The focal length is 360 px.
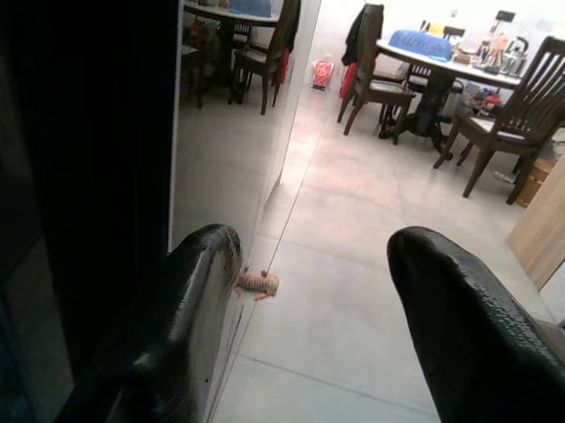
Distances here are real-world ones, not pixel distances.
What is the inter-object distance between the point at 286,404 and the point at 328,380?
132 millimetres

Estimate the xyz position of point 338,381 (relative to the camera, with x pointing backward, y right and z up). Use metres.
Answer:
(-0.941, 0.155, -0.459)

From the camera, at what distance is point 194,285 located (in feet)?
0.224

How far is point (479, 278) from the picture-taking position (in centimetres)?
6.8

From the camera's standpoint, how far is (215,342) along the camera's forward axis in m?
0.080

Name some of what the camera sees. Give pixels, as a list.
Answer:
- dining table (465, 69)

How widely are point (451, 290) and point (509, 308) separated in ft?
0.034

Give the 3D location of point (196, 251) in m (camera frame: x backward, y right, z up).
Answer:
(-0.078, -0.018, -0.009)

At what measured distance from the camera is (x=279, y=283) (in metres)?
1.169

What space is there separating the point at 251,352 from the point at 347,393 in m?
0.274

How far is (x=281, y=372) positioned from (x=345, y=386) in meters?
0.175

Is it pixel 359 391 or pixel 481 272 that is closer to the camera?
pixel 481 272

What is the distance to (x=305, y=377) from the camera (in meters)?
0.933

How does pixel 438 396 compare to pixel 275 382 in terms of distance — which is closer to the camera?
pixel 438 396

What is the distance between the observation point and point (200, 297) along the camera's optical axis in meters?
0.068

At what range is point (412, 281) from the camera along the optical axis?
8.7cm

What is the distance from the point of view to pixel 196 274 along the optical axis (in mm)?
71
